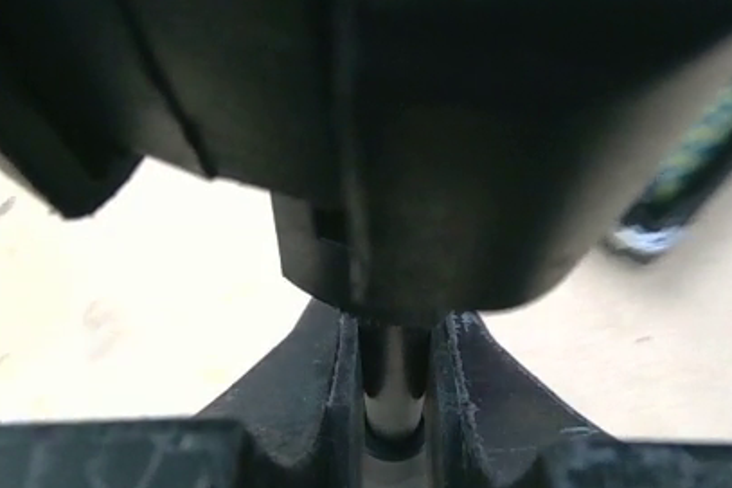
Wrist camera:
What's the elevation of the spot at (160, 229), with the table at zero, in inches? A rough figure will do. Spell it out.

Zero inches

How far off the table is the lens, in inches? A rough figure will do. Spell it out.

Fourteen inches

